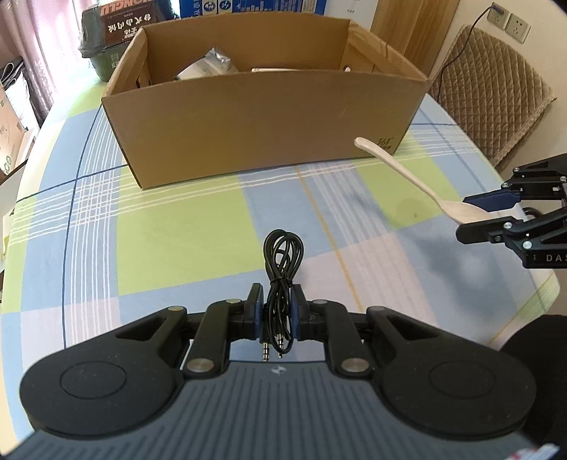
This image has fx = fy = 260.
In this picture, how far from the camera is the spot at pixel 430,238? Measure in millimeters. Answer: 261 mm
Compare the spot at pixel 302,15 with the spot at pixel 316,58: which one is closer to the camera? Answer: the spot at pixel 302,15
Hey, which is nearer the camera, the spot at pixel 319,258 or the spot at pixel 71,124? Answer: the spot at pixel 319,258
